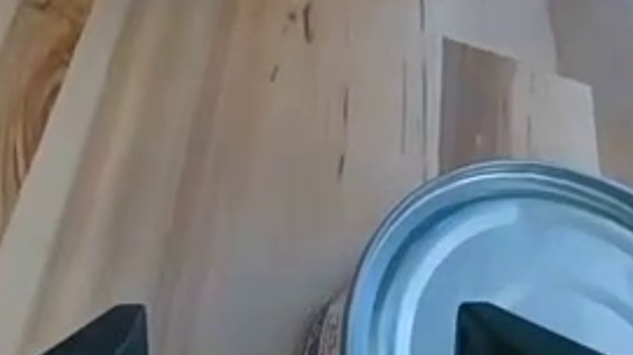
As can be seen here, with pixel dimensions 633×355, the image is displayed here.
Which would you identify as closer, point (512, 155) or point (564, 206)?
point (564, 206)

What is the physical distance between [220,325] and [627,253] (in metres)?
0.076

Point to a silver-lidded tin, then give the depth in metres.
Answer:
(624, 286), 0.139 metres

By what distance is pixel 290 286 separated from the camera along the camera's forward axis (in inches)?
6.09

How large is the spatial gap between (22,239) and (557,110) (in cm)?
14.0

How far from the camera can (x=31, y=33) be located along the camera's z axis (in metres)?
0.166

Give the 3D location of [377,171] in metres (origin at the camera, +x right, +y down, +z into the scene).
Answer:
(0.013, -0.001, 0.177)

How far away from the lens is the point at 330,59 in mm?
191

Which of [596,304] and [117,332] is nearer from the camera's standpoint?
[117,332]

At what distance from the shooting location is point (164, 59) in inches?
6.87

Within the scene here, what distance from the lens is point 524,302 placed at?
0.130 m

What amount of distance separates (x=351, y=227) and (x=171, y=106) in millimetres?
48

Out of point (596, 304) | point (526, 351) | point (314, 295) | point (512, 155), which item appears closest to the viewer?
point (526, 351)

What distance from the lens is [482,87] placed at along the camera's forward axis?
0.203m

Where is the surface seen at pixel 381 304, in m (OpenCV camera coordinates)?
(0.010, 0.020, 0.122)

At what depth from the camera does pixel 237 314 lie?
14.8cm

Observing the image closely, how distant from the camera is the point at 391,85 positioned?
0.193 m
